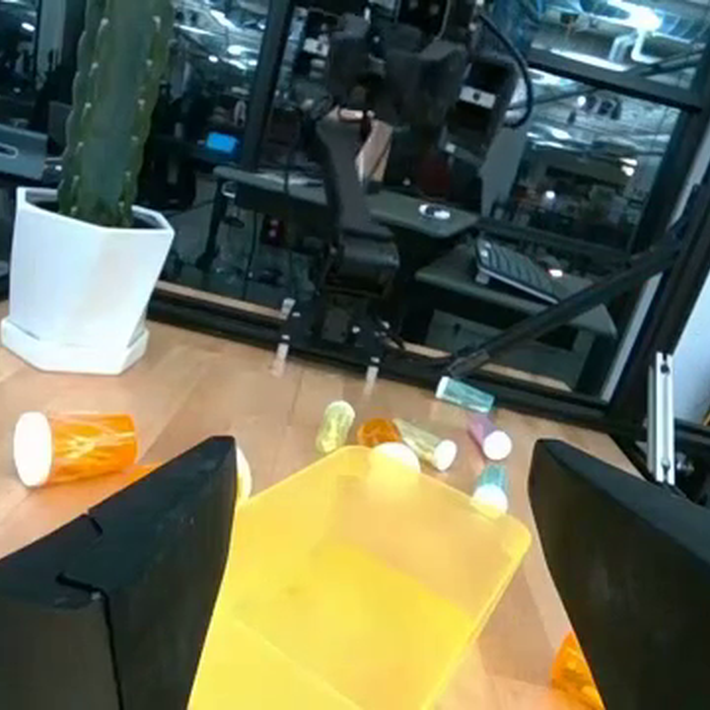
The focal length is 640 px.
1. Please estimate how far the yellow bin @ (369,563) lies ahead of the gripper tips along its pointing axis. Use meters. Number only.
0.25
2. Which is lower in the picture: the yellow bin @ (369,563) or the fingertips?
the yellow bin @ (369,563)
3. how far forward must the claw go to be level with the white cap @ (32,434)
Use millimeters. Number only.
257
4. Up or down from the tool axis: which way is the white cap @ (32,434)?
down
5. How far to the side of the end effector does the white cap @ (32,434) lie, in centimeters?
left by 19
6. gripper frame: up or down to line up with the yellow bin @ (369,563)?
down
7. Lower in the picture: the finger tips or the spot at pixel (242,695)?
the spot at pixel (242,695)
